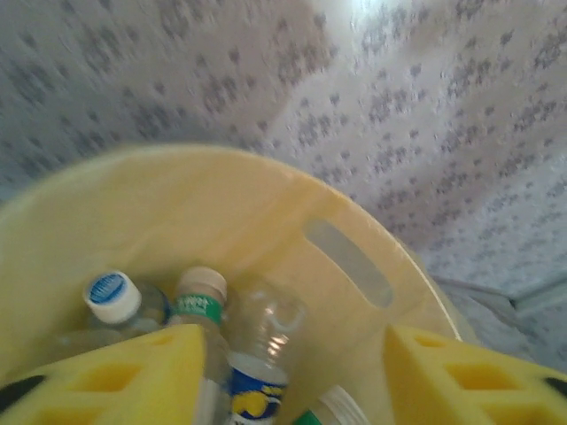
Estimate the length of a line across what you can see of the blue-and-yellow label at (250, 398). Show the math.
True size ~ 3.8 cm
Endpoints: (232, 396), (280, 402)
Size in the image = sqrt((280 - 232)**2 + (402 - 396)**2) = 48 px
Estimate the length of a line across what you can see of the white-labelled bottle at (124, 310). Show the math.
True size ~ 3.5 cm
Endpoints: (118, 330), (133, 282)
Size in the image = sqrt((133 - 118)**2 + (330 - 282)**2) = 50 px
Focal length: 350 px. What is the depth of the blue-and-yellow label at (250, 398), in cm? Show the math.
Depth = focal length * true size / size in the image = 350 * 3.8 / 48 = 27.7 cm
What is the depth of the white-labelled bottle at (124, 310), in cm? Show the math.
Depth = focal length * true size / size in the image = 350 * 3.5 / 50 = 24.5 cm
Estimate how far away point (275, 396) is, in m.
0.27
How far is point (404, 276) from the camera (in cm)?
24.2
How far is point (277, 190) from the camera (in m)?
0.25
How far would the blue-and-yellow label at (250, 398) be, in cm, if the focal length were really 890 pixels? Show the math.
Depth = focal length * true size / size in the image = 890 * 3.8 / 48 = 70.5 cm
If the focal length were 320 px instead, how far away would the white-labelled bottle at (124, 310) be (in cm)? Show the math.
Depth = focal length * true size / size in the image = 320 * 3.5 / 50 = 22.4 cm
